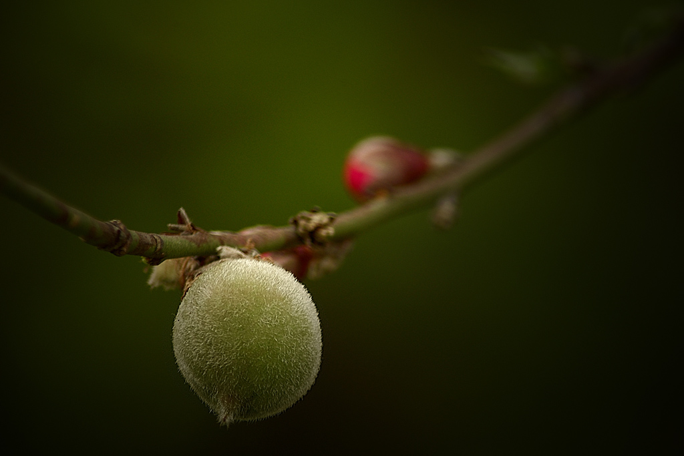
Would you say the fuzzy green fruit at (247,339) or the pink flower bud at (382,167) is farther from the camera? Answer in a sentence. In this photo, of the fuzzy green fruit at (247,339) and the pink flower bud at (382,167), the more distant one is the pink flower bud.
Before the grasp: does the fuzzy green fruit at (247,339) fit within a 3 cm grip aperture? yes
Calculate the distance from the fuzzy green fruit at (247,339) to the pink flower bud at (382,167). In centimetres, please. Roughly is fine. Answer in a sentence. A string stretched from the fuzzy green fruit at (247,339) to the pink flower bud at (382,167) would measure 5 cm.
